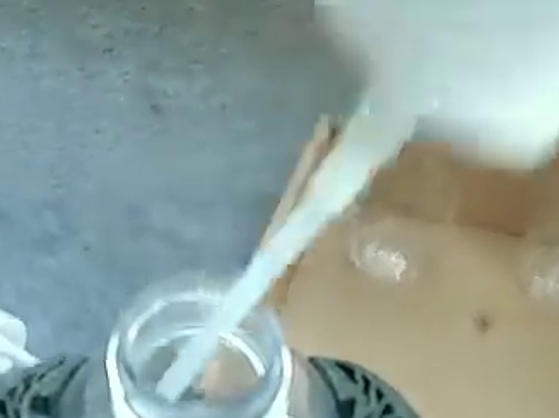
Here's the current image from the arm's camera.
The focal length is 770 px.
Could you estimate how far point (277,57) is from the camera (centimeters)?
43.6 cm
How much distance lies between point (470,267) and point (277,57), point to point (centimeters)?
17.6 cm
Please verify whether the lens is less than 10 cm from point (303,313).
no
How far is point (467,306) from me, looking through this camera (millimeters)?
310 mm
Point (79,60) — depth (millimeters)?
429 mm
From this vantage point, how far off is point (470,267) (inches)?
12.8 in
